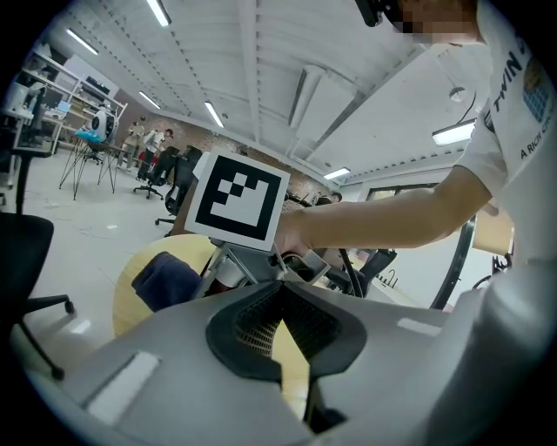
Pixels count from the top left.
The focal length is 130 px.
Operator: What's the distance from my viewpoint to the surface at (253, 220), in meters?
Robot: 0.088 meters or so.
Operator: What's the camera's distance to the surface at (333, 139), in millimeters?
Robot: I'd say 2621 millimeters.
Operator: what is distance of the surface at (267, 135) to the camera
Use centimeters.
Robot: Approximately 369.6 centimeters.
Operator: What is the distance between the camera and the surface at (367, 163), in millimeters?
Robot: Roughly 2766 millimeters from the viewpoint.
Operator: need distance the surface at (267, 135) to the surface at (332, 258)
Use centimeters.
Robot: Estimated: 388.1 centimeters.
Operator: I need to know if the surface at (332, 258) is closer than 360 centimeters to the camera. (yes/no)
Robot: yes
